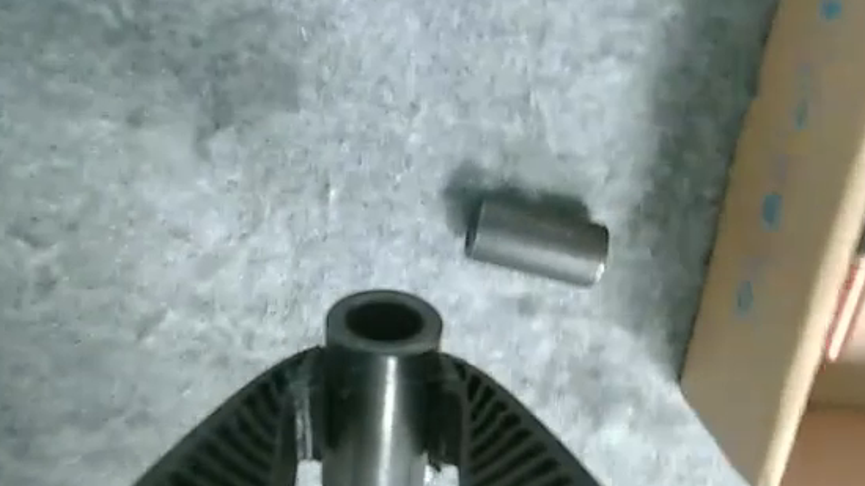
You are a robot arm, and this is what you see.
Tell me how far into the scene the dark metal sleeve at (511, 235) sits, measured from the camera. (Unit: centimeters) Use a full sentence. The depth of the dark metal sleeve at (511, 235) is 17.7 cm.
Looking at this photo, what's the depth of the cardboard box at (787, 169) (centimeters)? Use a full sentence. The camera sees the cardboard box at (787, 169) at a depth of 16.1 cm.
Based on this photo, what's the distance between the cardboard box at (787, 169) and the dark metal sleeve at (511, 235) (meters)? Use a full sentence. Taking depth into account, the cardboard box at (787, 169) and the dark metal sleeve at (511, 235) are 0.064 m apart.
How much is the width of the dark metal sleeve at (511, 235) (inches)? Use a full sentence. A grasp on the dark metal sleeve at (511, 235) requires a jaw opening of about 0.7 in.
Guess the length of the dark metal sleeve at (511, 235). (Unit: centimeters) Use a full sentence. Taking its longest dimension, the dark metal sleeve at (511, 235) measures about 3.6 cm.
